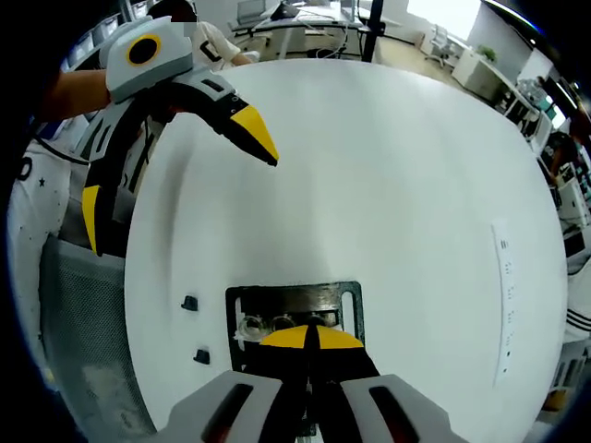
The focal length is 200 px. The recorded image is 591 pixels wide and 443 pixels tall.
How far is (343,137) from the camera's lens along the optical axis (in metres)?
0.248

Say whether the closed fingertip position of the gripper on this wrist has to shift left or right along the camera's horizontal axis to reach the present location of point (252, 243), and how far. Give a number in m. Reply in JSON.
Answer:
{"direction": "left", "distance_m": 0.060}

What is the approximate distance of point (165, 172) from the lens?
23.7 centimetres

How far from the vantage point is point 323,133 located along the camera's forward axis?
250 millimetres

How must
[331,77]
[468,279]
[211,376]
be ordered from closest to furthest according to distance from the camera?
[211,376]
[468,279]
[331,77]

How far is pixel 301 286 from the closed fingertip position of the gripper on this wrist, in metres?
0.035

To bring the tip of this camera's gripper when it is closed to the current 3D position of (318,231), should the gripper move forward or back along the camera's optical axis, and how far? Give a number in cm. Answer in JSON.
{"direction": "forward", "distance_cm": 8.1}

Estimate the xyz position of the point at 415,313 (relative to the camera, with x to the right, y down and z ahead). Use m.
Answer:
(0.121, 0.089, 0.178)

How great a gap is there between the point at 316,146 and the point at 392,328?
0.785ft

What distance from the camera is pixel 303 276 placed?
192 millimetres

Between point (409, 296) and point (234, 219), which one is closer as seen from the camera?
point (409, 296)

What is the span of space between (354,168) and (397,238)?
10.1 cm

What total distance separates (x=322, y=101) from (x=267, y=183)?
0.187 m

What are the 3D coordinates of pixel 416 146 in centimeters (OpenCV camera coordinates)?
(17.5, -13.6, 24.9)

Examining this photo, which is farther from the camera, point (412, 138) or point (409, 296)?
point (412, 138)

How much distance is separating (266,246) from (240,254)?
0.096ft

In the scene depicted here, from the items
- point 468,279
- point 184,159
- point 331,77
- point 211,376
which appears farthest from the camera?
point 331,77

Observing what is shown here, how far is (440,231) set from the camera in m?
0.207

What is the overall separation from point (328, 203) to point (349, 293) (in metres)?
0.101

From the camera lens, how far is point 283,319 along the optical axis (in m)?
0.137

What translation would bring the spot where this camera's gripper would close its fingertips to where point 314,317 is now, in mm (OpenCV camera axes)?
(3, 3, 14)

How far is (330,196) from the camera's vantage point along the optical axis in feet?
0.720

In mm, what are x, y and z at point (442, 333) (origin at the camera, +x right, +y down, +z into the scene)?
(165, 121, 168)

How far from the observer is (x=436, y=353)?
161 mm

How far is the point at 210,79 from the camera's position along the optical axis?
10.8 cm

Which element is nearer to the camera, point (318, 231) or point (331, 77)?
point (318, 231)

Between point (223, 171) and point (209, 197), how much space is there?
4.0 cm
